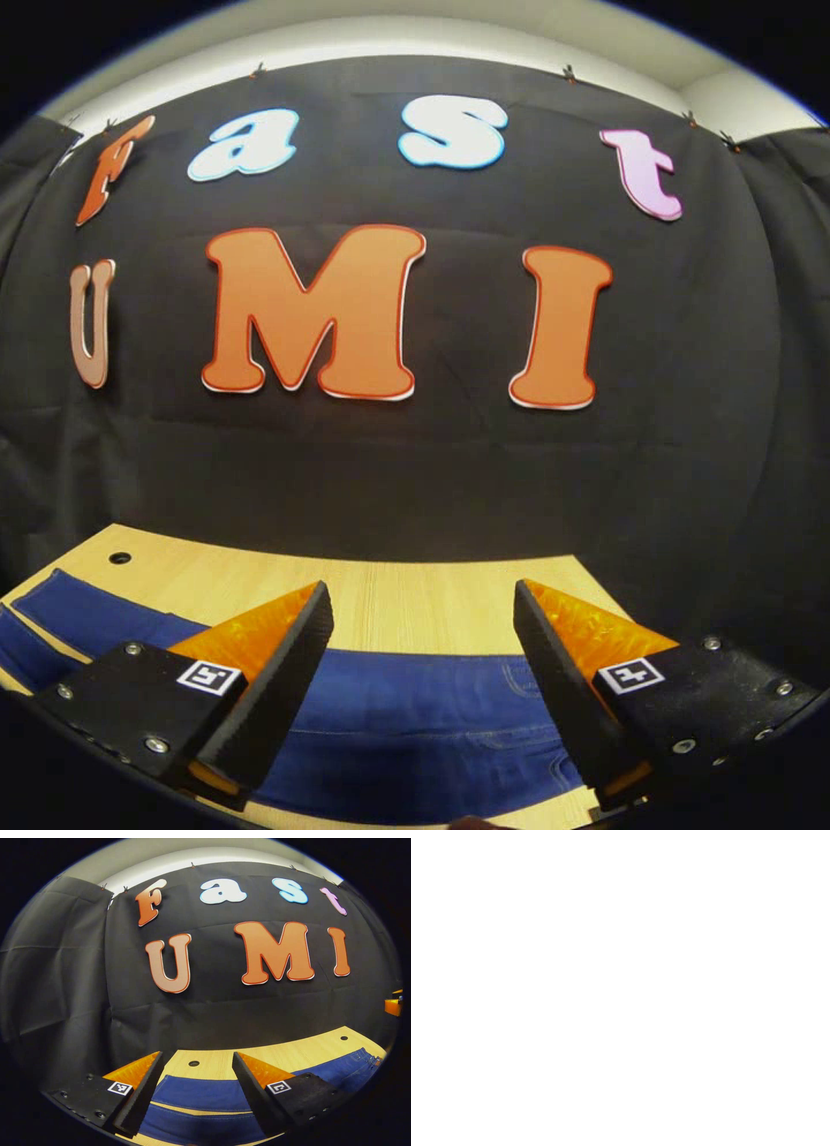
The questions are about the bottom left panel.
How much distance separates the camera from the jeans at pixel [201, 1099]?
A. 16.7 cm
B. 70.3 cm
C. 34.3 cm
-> C. 34.3 cm
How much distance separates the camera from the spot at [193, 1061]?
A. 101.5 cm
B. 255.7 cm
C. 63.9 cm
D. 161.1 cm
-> C. 63.9 cm
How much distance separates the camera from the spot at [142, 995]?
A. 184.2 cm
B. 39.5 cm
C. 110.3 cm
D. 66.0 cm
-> D. 66.0 cm
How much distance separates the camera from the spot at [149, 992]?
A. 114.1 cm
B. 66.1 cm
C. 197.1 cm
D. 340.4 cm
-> B. 66.1 cm
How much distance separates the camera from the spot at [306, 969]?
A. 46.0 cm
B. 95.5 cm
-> A. 46.0 cm
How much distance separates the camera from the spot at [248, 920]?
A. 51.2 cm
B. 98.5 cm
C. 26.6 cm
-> A. 51.2 cm
